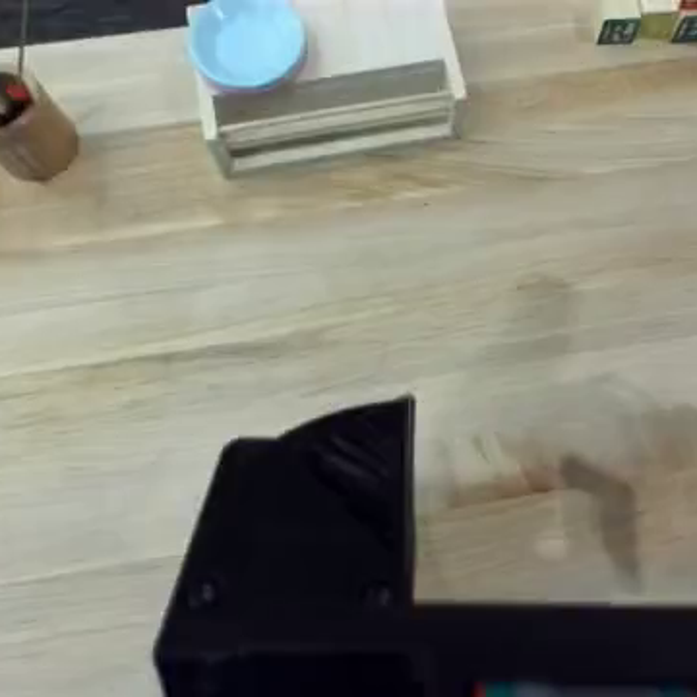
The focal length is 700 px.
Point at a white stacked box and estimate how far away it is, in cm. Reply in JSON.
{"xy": [332, 95], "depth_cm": 50.6}
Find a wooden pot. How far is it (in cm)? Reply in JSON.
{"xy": [24, 128], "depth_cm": 48.3}
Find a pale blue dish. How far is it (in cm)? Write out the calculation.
Pixel: (248, 45)
Edges: (188, 46), (306, 46)
Span in pixels = 306 - 188 = 118 px
True span ≈ 8.1 cm
Distance from the camera = focal length · true span / span in pixels = 700 · 8.1 / 118 = 48.1 cm
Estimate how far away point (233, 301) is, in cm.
50.7
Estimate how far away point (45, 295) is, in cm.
50.6
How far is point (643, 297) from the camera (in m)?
0.513
